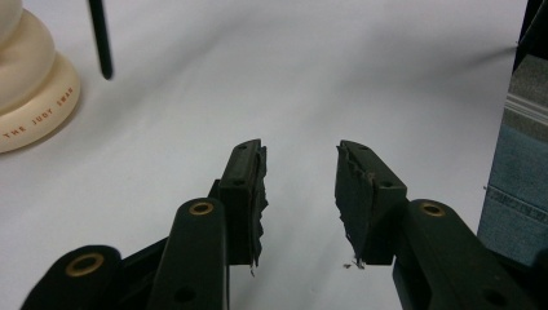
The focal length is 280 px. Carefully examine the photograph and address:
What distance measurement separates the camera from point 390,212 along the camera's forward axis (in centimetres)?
7.5

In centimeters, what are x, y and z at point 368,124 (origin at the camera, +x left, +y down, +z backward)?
(-7.6, -2.4, -22.0)

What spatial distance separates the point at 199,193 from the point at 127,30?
0.678ft

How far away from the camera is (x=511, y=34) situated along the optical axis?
29.2 centimetres

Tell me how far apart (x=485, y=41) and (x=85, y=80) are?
0.386m

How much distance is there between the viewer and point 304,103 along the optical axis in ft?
0.756

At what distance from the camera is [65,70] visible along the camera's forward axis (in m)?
0.208

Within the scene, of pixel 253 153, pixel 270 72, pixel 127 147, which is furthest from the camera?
pixel 270 72

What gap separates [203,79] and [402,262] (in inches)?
8.59

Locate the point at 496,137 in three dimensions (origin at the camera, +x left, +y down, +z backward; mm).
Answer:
(-174, -13, -215)

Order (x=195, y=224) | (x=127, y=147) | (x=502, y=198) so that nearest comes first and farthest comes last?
1. (x=195, y=224)
2. (x=127, y=147)
3. (x=502, y=198)

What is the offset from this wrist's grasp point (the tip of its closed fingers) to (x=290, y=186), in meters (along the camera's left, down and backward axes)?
(-0.001, 0.015, -0.075)

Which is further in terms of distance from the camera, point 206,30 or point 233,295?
point 206,30

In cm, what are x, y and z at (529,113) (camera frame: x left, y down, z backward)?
(-88.5, -14.3, -95.7)

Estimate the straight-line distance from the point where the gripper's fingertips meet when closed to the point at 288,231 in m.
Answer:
0.071

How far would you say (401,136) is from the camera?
21.4 cm

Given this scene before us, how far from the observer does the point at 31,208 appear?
17.5cm

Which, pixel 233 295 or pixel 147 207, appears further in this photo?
pixel 147 207

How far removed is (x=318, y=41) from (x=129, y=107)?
0.185m

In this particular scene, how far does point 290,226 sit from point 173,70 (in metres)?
0.174

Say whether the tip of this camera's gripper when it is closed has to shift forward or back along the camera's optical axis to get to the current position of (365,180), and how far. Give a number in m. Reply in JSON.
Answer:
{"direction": "back", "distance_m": 0.032}

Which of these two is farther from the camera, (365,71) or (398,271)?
(365,71)

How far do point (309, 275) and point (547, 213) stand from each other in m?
0.269

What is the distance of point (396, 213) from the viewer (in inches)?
2.97

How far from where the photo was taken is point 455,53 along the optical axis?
273 millimetres

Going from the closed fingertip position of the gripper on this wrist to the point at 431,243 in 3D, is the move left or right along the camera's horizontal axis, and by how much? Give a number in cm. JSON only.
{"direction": "right", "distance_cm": 2.4}

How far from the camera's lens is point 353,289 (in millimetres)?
153
